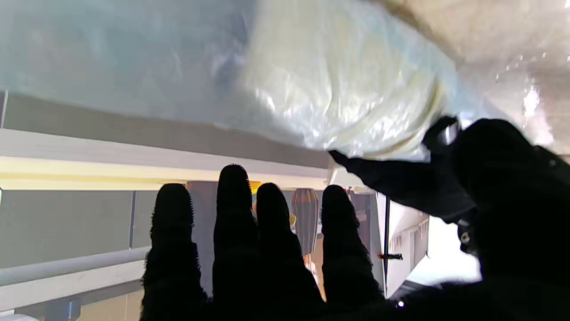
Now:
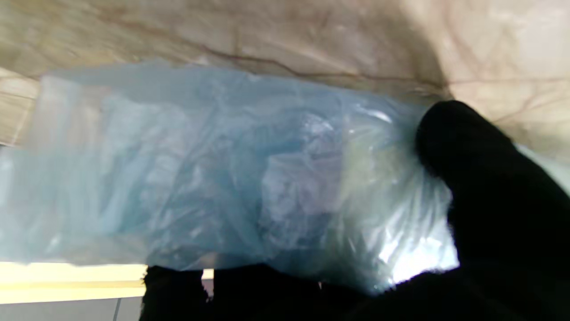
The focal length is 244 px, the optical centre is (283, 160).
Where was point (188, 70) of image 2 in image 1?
out of view
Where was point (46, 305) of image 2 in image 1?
[76, 193]
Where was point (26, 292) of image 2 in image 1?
[57, 183]
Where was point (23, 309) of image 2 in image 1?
[58, 195]
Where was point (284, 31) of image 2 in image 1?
out of view
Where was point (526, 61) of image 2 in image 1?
out of view
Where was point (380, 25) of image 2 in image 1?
out of view
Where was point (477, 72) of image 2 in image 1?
out of view
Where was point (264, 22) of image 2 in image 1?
out of view
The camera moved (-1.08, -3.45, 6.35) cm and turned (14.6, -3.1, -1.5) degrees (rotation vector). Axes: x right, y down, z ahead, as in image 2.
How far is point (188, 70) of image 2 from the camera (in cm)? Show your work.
Same point in image 1: out of view, so can't triangulate
Depth ≈ 8.6 cm
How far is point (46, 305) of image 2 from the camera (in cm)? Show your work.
Same point in image 1: (76, 193)
Lens distortion: too large to triangulate
Depth ≈ 25.0 cm
